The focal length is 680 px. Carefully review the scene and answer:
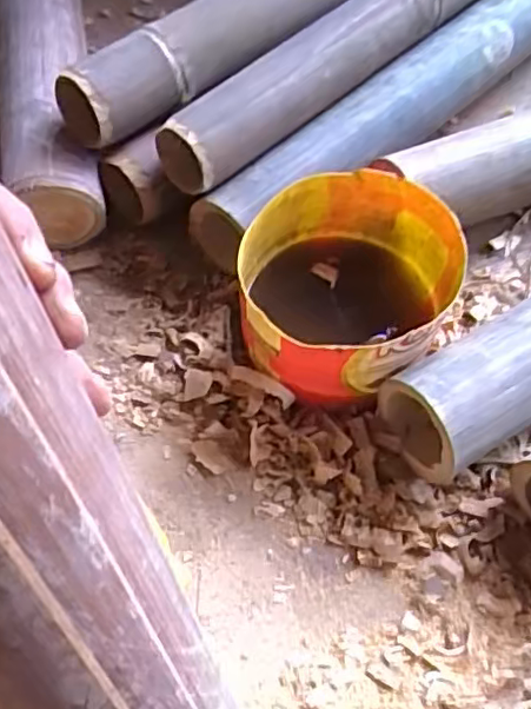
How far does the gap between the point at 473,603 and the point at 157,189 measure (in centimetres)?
39.0

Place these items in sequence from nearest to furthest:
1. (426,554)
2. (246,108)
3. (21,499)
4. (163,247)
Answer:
1. (21,499)
2. (426,554)
3. (246,108)
4. (163,247)

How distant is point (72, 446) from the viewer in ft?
0.587

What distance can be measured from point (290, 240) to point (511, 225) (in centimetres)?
19.6

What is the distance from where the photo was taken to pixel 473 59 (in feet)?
1.984

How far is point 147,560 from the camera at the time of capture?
0.209 metres

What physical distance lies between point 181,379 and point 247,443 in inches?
2.79

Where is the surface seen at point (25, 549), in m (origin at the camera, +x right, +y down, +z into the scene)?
(-0.062, 0.050, 0.169)

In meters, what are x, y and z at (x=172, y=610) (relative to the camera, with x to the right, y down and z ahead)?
(-0.031, 0.087, 0.222)

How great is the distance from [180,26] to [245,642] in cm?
44.5

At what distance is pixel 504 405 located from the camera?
0.440 m

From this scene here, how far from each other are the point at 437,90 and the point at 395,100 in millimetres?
41

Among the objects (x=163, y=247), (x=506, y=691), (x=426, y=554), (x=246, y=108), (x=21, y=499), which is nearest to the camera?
(x=21, y=499)

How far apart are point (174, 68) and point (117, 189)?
0.099 metres

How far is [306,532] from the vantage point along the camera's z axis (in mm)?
471

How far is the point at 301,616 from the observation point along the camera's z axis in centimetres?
44.1

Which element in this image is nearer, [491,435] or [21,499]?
[21,499]

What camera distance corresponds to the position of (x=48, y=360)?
0.574ft

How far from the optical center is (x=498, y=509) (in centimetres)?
47.6

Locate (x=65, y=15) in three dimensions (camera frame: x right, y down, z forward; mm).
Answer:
(-172, -286, 612)

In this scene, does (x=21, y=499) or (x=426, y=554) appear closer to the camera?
(x=21, y=499)

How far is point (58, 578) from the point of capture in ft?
0.582

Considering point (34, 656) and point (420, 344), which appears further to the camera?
point (420, 344)
